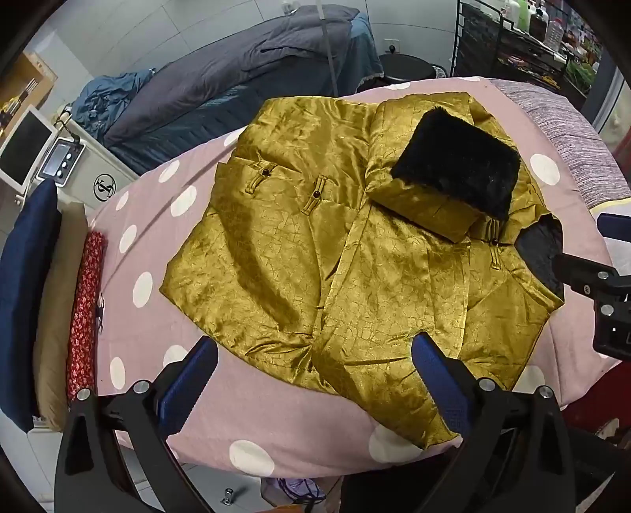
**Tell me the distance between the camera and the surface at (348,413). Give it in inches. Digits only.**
12.6

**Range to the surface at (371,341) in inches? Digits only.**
11.8

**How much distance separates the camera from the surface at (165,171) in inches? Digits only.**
24.0

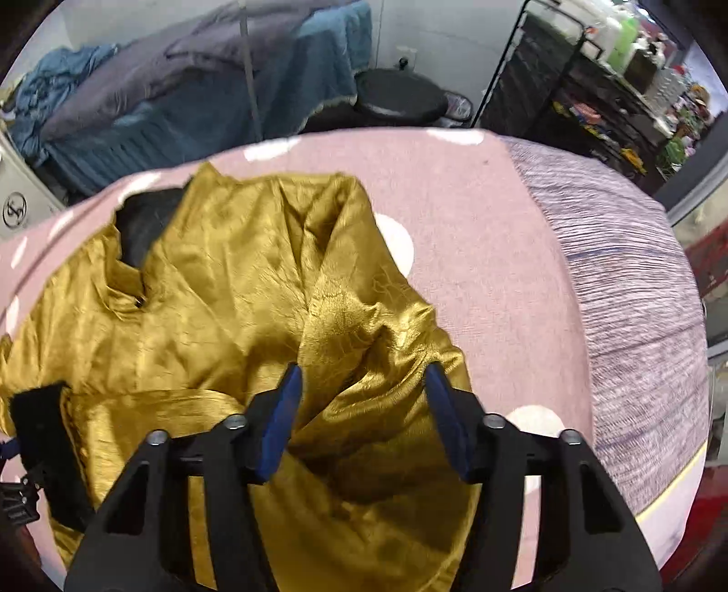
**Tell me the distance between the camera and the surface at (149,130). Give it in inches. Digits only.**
23.0

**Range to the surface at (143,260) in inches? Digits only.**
8.2

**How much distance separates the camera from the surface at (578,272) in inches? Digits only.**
8.2

